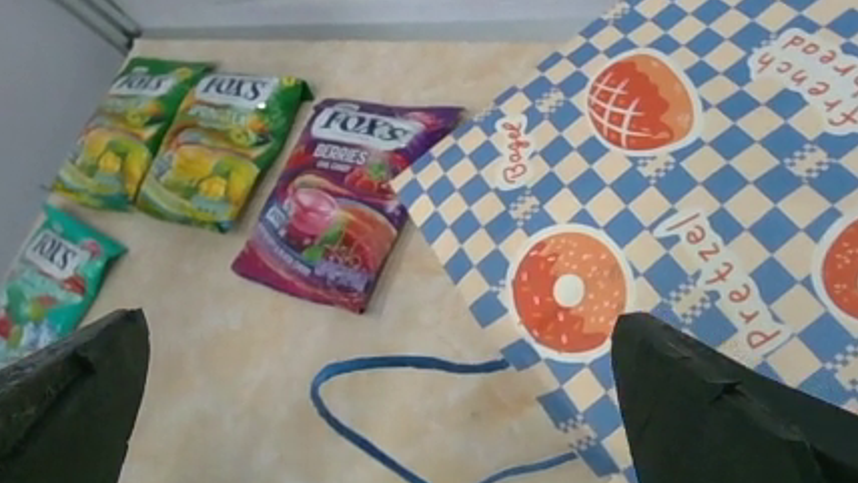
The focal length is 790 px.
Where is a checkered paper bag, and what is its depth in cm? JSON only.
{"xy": [746, 161], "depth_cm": 27.3}
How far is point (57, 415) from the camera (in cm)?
10.8
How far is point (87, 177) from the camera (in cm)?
72.4
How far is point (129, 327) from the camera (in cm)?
14.0
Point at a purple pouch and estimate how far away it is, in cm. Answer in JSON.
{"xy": [331, 221], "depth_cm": 54.4}
